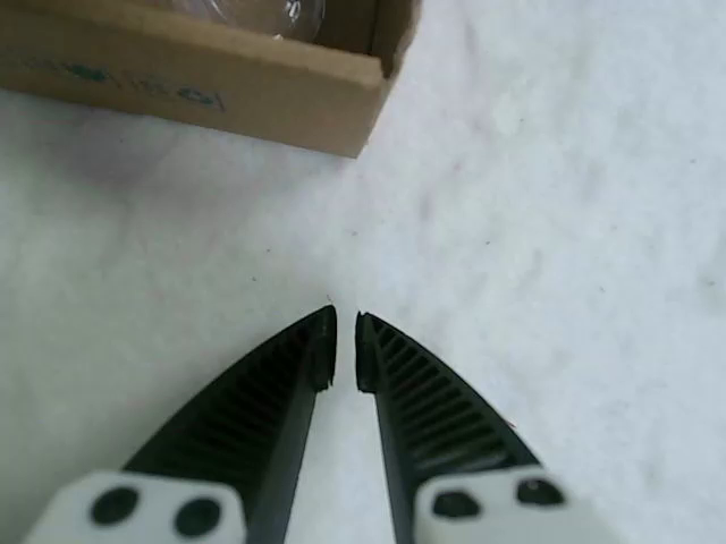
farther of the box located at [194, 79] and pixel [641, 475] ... pixel [641, 475]
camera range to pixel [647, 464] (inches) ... 6
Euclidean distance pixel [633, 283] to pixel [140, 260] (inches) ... 6
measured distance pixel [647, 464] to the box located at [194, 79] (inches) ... 7
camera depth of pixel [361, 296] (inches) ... 6
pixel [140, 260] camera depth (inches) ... 6
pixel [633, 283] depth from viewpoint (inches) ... 7
